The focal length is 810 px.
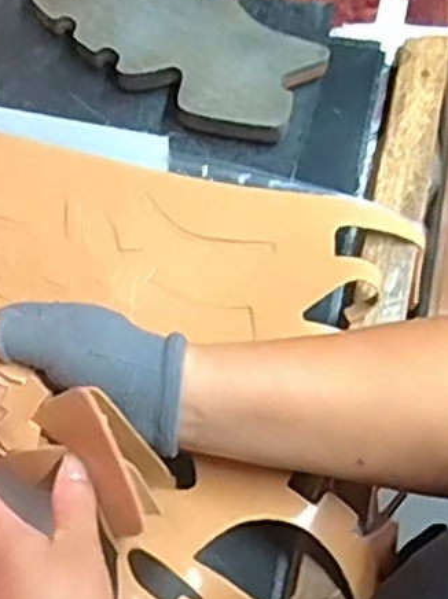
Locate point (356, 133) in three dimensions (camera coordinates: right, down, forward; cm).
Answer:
(9.2, -11.5, 57.8)

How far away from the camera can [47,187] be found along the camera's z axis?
1.700 feet

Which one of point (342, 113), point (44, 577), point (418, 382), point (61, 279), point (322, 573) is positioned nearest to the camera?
point (44, 577)

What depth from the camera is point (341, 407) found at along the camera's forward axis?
0.382 m

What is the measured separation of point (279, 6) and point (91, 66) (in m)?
0.147

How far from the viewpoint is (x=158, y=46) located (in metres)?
0.568

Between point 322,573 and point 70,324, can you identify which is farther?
point 322,573

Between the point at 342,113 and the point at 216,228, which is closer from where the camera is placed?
the point at 216,228

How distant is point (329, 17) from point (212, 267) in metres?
0.235

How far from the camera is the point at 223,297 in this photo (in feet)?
1.608

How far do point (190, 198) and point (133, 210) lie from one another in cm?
3.7

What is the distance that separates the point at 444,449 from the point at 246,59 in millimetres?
311

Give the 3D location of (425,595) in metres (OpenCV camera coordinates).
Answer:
(0.065, 0.096, 0.268)

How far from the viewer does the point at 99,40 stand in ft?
1.859

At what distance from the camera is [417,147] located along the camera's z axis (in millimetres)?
552

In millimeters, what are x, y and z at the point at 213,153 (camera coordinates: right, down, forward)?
(-7, -100, 561)

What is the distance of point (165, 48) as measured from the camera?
22.31 inches

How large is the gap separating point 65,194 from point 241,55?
6.26 inches

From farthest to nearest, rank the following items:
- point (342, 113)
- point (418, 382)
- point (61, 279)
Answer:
point (342, 113) → point (61, 279) → point (418, 382)

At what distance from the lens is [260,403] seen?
38.8cm

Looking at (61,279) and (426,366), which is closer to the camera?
(426,366)

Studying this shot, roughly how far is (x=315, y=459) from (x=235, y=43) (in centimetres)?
31.1

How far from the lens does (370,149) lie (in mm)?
570
